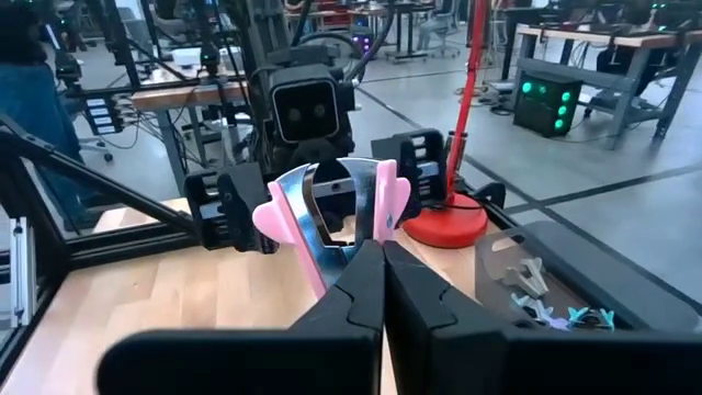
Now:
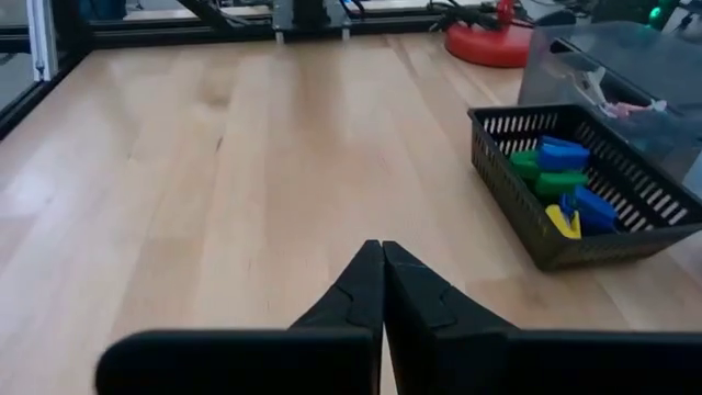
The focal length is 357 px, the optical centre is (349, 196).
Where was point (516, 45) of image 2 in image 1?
[462, 225]
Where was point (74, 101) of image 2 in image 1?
[55, 351]
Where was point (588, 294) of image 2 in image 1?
out of view
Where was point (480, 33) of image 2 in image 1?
[430, 216]
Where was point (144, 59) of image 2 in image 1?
[124, 279]
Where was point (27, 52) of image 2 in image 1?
[7, 286]
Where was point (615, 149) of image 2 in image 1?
hidden
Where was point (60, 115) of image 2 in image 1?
[41, 375]
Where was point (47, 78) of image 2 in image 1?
[26, 322]
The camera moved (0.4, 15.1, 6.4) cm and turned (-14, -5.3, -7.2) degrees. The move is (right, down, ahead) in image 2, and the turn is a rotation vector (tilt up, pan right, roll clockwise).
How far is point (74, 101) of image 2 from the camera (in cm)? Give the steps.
Match in image 1: (55, 351)
Lens distortion: small
Corrected for the turn = (55, 351) rotated by (14, 5.3, 7.2) degrees = (111, 218)
Shift in y = 218 - 101 = 117 px
Pixels from centre = 218 - 196 = 22 px
Depth = (focal length * move down - pixels from centre * move ahead) / shift = (357 * 15.1 - 22 * 6.4) / 117 = (5390.7 - 140.8) / 117 = 5249.9 / 117 = 44.9 cm
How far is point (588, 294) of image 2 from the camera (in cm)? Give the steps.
Match in image 1: out of view, so can't triangulate
Depth by eye ≈ 24.5 cm
